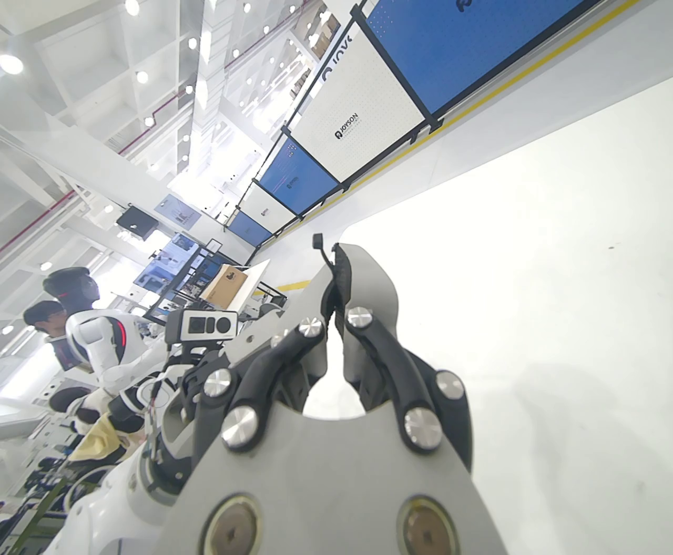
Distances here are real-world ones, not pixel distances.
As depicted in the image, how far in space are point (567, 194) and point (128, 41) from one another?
5.161 m

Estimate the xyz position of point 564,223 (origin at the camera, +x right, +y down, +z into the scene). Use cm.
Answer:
(23.0, -4.0, 25.6)

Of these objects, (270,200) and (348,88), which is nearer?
(348,88)

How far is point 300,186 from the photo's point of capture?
347.9cm

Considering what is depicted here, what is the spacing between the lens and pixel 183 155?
4.887 m

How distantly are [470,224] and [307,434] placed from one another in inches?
14.60

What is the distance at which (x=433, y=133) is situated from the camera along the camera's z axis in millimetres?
2277

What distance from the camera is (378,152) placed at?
269.0 centimetres

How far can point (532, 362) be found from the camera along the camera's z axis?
0.695ft

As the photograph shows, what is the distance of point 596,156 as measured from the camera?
0.269m

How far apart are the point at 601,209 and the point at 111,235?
225.66 inches

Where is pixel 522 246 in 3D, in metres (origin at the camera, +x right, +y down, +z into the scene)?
(0.201, -0.016, 0.278)

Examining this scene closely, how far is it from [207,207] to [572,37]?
574.2cm

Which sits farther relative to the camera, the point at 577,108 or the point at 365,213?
the point at 365,213

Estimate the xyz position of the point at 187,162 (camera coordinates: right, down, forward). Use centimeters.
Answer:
(-351.6, -205.9, 492.7)

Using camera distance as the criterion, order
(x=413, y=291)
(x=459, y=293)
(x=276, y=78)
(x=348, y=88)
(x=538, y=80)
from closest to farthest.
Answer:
(x=459, y=293) < (x=413, y=291) < (x=538, y=80) < (x=348, y=88) < (x=276, y=78)

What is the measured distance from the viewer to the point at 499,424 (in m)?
0.205

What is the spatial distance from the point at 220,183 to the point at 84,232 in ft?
7.644

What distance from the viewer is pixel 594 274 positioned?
213 millimetres

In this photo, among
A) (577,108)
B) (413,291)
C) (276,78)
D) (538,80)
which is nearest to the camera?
(413,291)

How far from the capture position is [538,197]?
0.973ft

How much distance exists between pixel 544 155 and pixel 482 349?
0.284 m

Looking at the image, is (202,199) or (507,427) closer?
(507,427)
